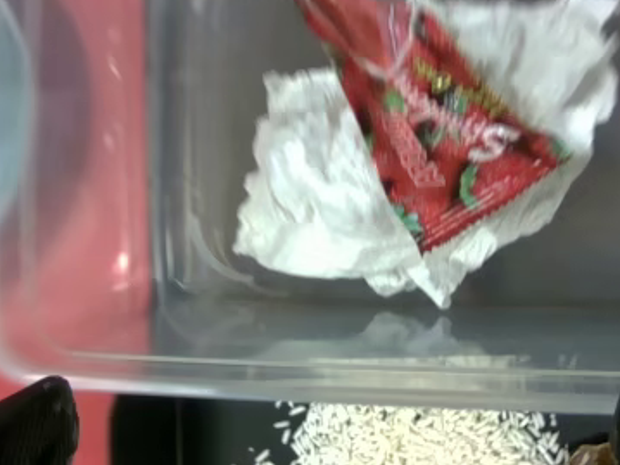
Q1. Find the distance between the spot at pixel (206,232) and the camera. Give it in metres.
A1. 0.242m.

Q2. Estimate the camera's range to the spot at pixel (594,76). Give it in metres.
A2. 0.189m.

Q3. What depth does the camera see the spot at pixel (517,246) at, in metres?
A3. 0.221m.

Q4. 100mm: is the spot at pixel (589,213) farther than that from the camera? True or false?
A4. True.

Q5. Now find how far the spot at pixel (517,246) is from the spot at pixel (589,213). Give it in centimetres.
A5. 3.2cm.

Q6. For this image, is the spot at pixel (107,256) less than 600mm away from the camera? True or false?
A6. True.

